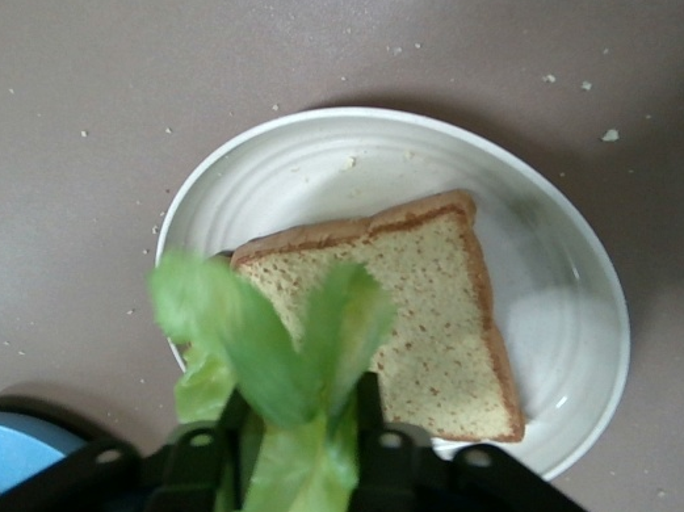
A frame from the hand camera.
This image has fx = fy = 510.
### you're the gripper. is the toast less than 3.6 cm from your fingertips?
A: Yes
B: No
B

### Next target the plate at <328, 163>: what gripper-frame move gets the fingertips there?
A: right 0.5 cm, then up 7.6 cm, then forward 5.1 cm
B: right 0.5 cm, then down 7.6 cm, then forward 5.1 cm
A

